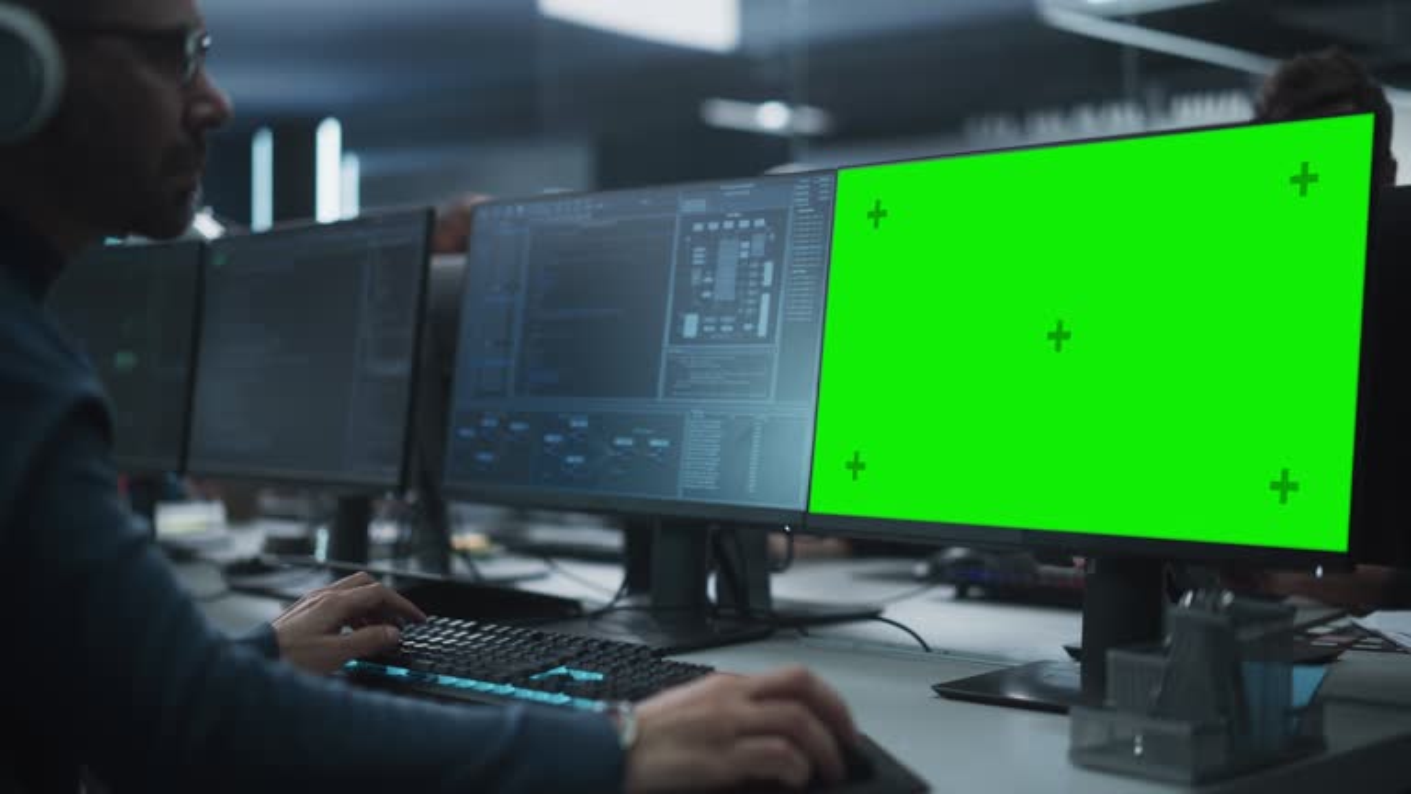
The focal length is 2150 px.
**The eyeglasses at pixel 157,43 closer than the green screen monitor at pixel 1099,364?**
yes

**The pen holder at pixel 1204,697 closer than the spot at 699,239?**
yes

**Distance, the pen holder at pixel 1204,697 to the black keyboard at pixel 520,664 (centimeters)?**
My estimate is 55.9 centimeters.

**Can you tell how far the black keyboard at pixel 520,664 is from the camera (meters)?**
Looks like 1.785 meters.

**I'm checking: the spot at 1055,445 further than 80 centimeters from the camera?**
yes

